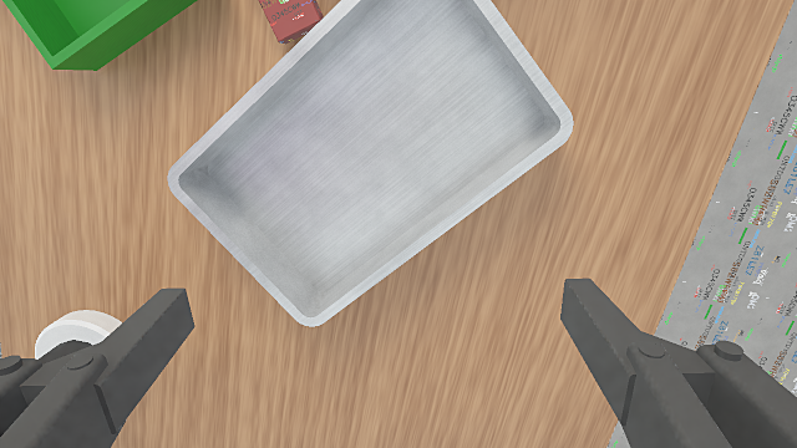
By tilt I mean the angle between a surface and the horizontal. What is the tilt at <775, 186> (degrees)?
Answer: 0
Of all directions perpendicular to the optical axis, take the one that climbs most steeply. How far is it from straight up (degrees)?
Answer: 72
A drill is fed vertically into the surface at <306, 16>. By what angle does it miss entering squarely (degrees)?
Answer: 0
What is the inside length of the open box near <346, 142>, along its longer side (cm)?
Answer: 21.9
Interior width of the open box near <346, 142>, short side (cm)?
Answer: 13.5
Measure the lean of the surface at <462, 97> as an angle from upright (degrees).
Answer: 90
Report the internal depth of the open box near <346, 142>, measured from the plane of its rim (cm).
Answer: 4.2
